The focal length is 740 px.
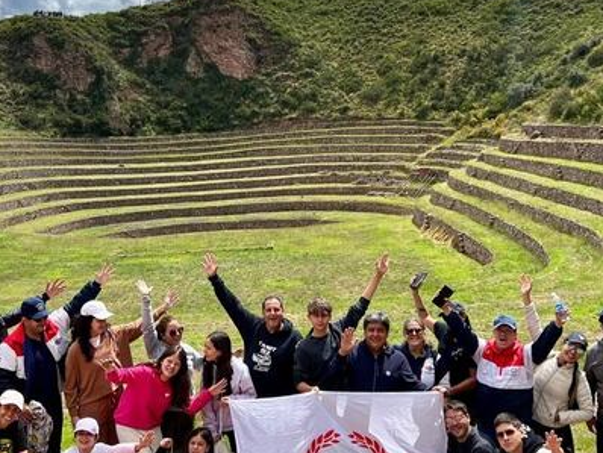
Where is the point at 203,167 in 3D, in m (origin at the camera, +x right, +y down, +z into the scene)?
(-6.09, -3.70, 46.08)

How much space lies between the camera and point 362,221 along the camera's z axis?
3266 cm

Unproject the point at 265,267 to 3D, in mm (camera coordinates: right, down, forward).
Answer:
(-1133, 1269, 23655)

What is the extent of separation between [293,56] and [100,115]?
1814 cm

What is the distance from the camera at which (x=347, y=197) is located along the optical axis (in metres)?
37.7

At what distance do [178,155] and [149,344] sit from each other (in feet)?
145

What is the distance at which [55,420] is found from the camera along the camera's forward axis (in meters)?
7.25

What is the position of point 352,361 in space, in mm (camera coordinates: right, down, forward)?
(482, 1278, 7219)

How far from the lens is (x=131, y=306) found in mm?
18803

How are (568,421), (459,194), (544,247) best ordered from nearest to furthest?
(568,421)
(544,247)
(459,194)

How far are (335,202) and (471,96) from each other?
70.9 feet

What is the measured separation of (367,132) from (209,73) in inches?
861

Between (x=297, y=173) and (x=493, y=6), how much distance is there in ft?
111

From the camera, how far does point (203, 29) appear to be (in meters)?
69.6

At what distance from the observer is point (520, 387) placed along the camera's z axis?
22.3 feet

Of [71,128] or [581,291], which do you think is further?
[71,128]

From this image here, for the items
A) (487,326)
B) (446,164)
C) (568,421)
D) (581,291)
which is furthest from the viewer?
(446,164)

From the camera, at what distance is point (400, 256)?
24.7 meters

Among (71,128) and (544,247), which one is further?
(71,128)

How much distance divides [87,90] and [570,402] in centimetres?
6011

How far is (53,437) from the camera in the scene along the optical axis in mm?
7214

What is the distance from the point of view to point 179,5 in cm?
7222

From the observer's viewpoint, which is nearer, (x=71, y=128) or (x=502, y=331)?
(x=502, y=331)
